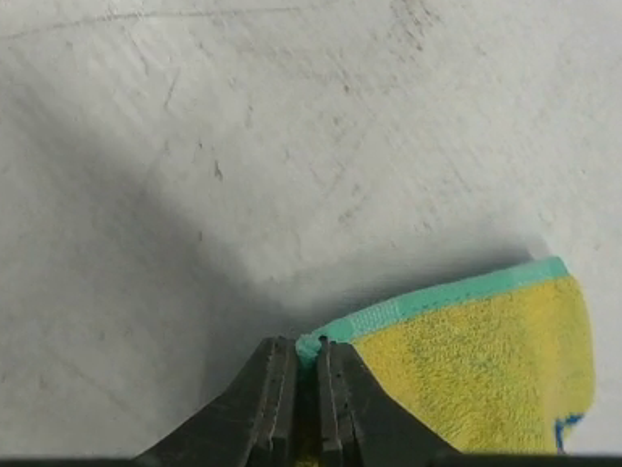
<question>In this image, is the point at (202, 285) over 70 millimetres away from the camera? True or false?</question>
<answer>True</answer>
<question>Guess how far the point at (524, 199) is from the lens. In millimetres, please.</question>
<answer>The depth is 198 millimetres.</answer>
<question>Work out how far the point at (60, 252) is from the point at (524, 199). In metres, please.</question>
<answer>I'd say 0.135 metres.</answer>
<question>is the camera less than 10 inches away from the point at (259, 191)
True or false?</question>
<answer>True</answer>
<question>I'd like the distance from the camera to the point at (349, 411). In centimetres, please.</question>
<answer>9.4 centimetres or so.</answer>
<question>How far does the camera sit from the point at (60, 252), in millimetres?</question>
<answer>It's about 145 millimetres away.</answer>
